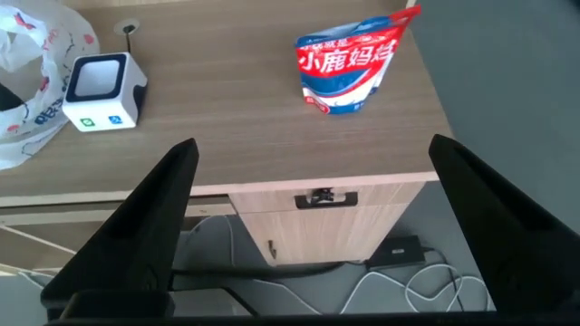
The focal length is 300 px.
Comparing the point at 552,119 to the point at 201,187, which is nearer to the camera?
the point at 201,187

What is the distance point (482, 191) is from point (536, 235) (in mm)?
19

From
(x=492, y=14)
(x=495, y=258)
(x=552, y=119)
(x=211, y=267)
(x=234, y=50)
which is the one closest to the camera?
(x=495, y=258)

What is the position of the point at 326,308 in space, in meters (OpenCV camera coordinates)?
(0.128, 0.494, 1.014)

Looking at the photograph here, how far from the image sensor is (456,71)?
148.5 cm

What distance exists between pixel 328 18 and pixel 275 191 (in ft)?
1.26

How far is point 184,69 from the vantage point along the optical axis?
555 mm

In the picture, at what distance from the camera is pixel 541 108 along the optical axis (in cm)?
134.2

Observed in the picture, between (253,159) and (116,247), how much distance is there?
1.232 feet

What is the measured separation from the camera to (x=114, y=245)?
7.3 cm

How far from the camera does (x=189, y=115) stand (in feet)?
1.63

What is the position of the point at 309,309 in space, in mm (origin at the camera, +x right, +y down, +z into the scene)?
(69, 499, 1019)

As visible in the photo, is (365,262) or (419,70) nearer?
(419,70)

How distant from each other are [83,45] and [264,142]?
38.9cm

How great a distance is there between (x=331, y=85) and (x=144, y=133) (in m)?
0.31

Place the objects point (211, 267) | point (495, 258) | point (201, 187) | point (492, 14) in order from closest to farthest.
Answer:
point (495, 258) → point (201, 187) → point (211, 267) → point (492, 14)

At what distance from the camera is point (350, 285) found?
1043 millimetres

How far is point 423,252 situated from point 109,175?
1033mm

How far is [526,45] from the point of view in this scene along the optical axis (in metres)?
1.55

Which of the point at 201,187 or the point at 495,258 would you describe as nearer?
the point at 495,258

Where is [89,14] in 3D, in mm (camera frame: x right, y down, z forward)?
(-453, -342, 664)

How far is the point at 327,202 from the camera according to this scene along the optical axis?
0.50 m

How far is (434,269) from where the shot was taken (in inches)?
41.59
